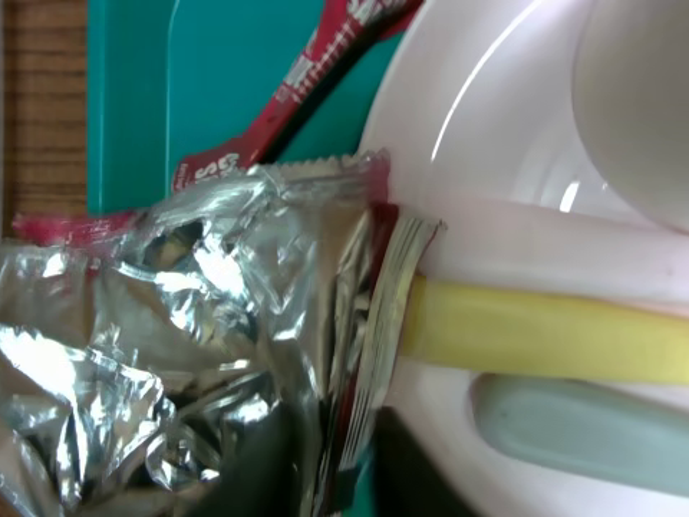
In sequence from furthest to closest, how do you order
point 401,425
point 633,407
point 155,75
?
point 155,75
point 633,407
point 401,425

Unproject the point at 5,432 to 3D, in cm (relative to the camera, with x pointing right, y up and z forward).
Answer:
(-7.6, -3.9, 10.2)

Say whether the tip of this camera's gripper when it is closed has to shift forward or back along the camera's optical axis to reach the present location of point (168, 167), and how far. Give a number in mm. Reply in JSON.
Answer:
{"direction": "forward", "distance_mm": 41}

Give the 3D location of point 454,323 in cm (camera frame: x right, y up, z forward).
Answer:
(2.4, -1.4, 10.3)

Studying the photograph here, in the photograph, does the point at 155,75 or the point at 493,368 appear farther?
the point at 155,75

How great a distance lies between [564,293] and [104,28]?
0.134m

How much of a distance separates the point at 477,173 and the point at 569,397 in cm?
5.4

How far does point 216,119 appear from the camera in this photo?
0.131 m

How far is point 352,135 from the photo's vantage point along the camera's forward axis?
120 mm

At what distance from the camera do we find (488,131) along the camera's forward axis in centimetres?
10.6

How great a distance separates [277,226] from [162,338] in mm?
34

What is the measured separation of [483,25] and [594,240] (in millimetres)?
53

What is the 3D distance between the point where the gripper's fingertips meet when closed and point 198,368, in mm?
30

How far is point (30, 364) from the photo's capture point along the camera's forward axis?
10.2 centimetres

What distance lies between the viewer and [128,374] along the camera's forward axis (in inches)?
3.82

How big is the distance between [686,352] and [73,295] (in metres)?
0.134

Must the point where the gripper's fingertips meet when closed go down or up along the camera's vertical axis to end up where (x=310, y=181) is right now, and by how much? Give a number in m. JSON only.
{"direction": "up", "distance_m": 0.051}

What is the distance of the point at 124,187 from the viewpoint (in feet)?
0.425

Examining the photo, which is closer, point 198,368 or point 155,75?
point 198,368

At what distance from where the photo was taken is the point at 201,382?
9.4 centimetres

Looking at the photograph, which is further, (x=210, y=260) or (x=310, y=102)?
(x=310, y=102)

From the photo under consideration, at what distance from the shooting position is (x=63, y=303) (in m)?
0.104

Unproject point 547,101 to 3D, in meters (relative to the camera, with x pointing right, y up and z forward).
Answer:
(0.045, 0.035, 0.104)

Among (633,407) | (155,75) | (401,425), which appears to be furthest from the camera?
(155,75)

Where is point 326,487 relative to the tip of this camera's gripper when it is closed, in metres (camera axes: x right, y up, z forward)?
(-0.001, -0.009, -0.008)

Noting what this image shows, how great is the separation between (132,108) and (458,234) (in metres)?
0.096

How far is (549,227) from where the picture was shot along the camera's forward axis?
10.5cm
